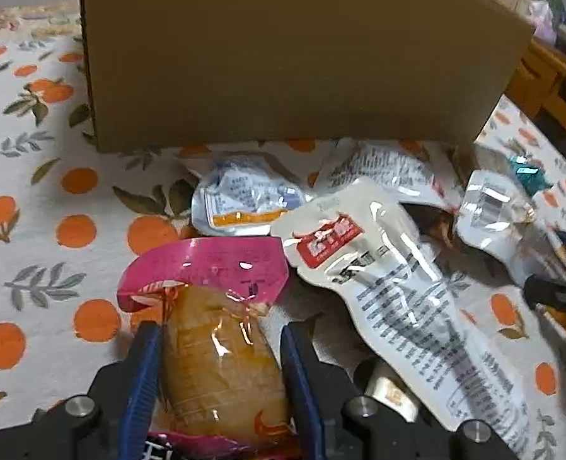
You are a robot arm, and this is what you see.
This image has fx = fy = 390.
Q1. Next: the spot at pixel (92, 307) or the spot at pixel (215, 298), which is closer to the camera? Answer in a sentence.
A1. That would be the spot at pixel (215, 298).

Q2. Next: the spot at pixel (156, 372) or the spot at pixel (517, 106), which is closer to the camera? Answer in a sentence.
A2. That would be the spot at pixel (156, 372).

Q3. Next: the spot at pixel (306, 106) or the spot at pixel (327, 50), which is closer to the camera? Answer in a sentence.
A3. That would be the spot at pixel (327, 50).

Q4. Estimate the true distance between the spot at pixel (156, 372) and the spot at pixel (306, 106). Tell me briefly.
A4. ~17.4 cm

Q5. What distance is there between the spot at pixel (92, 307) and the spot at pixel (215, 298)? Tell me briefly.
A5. roughly 6.6 cm

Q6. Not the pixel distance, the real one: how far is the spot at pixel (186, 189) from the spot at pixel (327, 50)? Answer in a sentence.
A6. It's about 10.6 cm.

